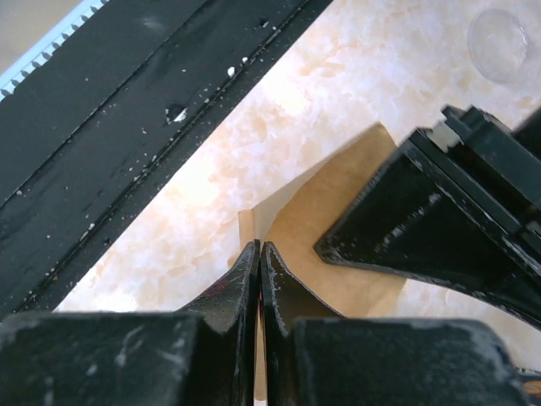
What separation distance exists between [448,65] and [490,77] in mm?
62

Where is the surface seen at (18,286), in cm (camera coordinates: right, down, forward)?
(-20.1, 6.7, 26.8)

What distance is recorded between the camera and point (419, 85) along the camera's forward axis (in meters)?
0.38

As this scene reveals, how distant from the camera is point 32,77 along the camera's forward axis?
269mm

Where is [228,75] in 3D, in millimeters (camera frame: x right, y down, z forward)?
(-39, -118, 317)

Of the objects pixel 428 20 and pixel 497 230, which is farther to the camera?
pixel 428 20

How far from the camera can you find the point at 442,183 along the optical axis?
130mm

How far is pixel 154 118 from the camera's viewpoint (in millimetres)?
298

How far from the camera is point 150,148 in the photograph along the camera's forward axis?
0.975ft

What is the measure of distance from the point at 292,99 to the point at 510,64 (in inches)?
11.25

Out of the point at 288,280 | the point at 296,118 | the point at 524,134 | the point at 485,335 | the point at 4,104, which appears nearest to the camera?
the point at 485,335

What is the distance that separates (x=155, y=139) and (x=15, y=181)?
0.11m

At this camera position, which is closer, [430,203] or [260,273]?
[260,273]

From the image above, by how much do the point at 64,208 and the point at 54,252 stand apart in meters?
0.04

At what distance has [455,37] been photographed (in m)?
0.39

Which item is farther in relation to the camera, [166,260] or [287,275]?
[166,260]

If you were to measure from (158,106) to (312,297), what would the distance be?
26.0 cm

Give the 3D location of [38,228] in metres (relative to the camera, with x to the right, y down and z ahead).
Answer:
(-0.187, 0.021, 0.272)

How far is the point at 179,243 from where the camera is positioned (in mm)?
305

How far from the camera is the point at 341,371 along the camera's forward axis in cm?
3.1

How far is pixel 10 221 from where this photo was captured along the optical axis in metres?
0.27

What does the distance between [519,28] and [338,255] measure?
0.43 m

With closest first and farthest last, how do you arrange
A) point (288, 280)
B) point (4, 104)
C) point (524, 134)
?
point (288, 280), point (524, 134), point (4, 104)
